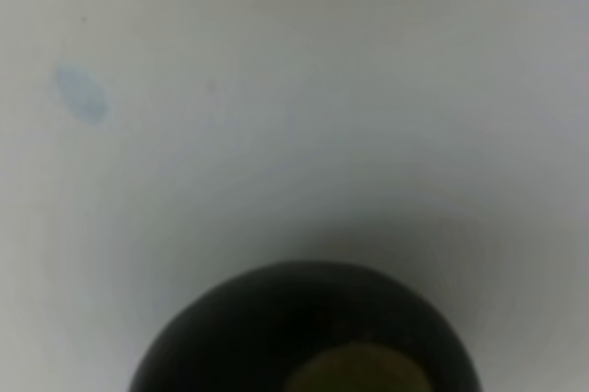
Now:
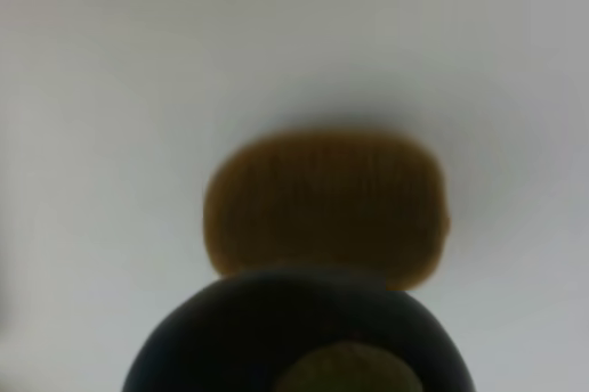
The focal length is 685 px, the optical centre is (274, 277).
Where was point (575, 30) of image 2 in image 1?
out of view
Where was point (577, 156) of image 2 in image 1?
out of view
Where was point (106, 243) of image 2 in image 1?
out of view
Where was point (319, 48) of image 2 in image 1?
out of view
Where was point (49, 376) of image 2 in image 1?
out of view
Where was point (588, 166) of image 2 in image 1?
out of view
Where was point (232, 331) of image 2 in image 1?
moved
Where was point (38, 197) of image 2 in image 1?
out of view
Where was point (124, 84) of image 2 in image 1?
out of view
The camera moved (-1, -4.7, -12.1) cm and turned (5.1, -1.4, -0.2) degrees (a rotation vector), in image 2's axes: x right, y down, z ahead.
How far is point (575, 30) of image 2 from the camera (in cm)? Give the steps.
In image 1: out of view, so can't triangulate
Depth ≈ 22.8 cm
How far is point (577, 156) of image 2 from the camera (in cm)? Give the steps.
In image 1: out of view, so can't triangulate
Depth ≈ 23.8 cm
